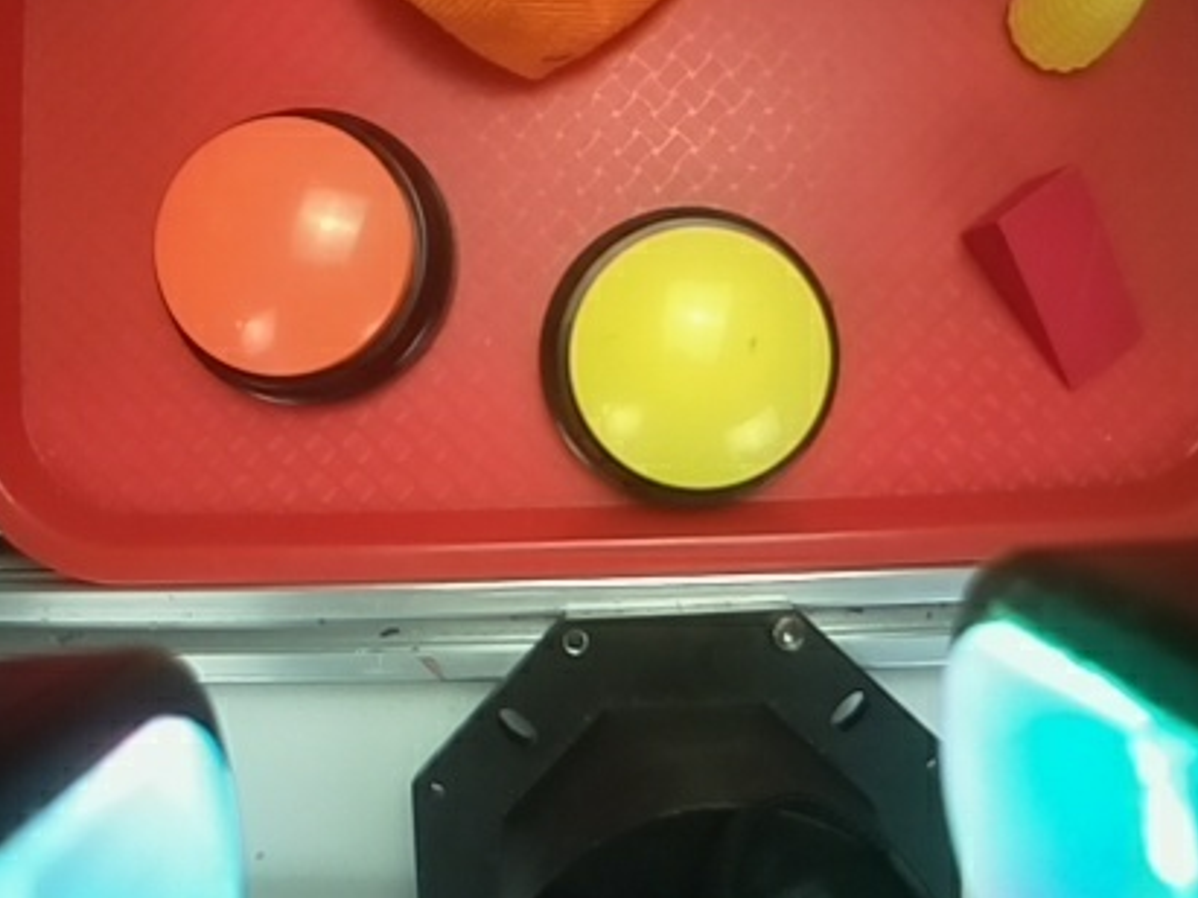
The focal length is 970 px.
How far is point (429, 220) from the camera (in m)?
0.260
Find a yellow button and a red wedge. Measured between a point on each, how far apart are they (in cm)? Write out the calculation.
Yellow button: pixel (689, 354), depth ~ 25.2 cm
Red wedge: pixel (1059, 275), depth ~ 27.8 cm
Gap across the image ~ 11.4 cm
Depth gap = 27.8 - 25.2 = 2.6 cm
Total distance = sqrt(gap across the image**2 + depth gap**2) = sqrt(11.4**2 + 2.6**2) = 11.7 cm
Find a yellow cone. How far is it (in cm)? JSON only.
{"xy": [1077, 7], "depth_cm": 27.1}
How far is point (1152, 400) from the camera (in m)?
0.286
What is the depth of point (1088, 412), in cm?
28.6
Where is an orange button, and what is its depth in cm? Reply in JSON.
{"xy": [290, 246], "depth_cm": 24.9}
